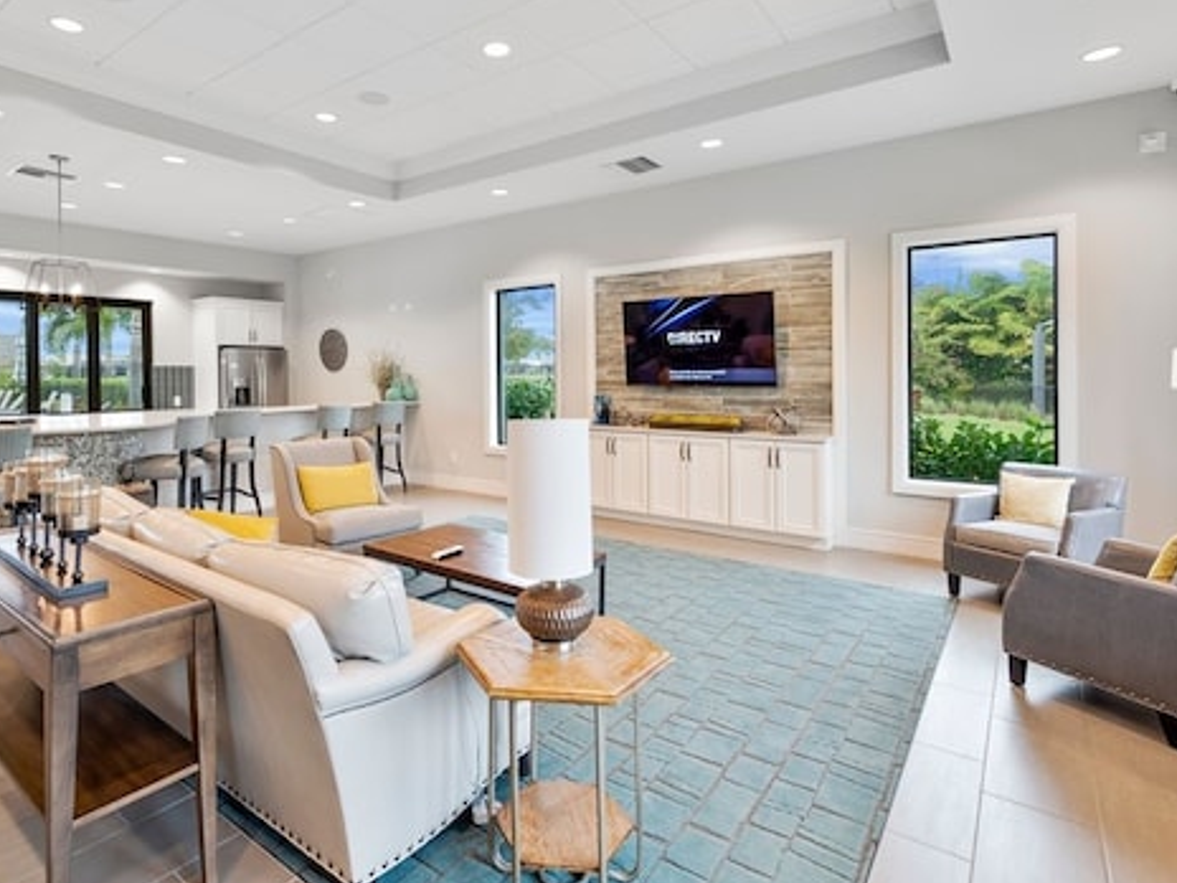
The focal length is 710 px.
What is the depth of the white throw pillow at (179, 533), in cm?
246.4
